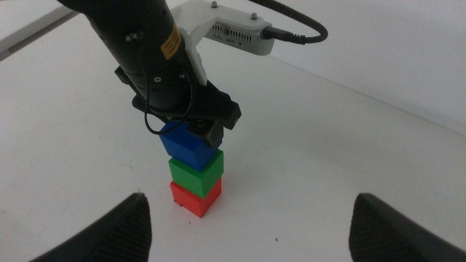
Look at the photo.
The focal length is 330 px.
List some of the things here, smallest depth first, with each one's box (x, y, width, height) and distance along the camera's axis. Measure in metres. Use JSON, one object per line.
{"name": "green cube", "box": [169, 149, 55, 50], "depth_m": 0.398}
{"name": "red cube", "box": [170, 178, 51, 40], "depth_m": 0.440}

